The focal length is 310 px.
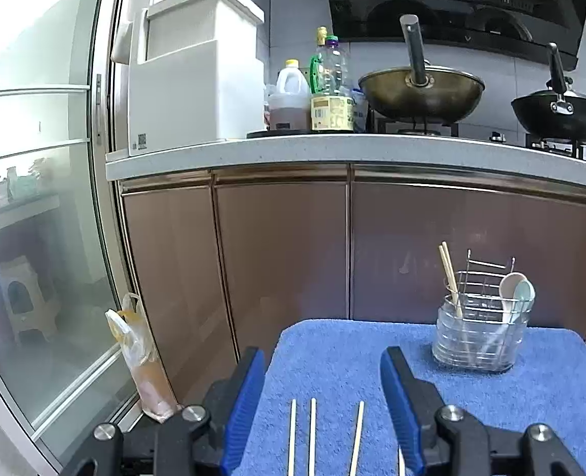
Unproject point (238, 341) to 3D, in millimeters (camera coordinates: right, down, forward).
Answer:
(-125, 230, 670)

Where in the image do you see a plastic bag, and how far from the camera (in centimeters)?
(139, 355), 76.2 centimeters

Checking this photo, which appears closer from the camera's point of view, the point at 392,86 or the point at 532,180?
the point at 532,180

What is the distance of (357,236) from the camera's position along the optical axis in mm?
531

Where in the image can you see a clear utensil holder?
[477,337]

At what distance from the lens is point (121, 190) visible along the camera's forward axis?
2.124 feet

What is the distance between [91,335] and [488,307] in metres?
1.007

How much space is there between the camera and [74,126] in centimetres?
67.4

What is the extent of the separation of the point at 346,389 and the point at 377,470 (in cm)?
14.2

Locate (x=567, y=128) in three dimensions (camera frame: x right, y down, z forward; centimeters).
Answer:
(66.3, -30.1, 51.3)

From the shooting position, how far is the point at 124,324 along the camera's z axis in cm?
77.1

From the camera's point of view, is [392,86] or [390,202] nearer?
[390,202]

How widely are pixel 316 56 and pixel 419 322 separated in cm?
65.1

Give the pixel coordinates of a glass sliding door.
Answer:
(12, 213)

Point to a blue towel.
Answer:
[550,393]

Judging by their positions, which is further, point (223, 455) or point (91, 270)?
point (91, 270)

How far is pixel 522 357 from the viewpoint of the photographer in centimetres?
39.0

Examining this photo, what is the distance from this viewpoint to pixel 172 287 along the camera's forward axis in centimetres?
67.8

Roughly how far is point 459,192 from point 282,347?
39.7cm

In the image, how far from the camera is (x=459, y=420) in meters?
0.063

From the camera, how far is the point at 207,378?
74.0cm
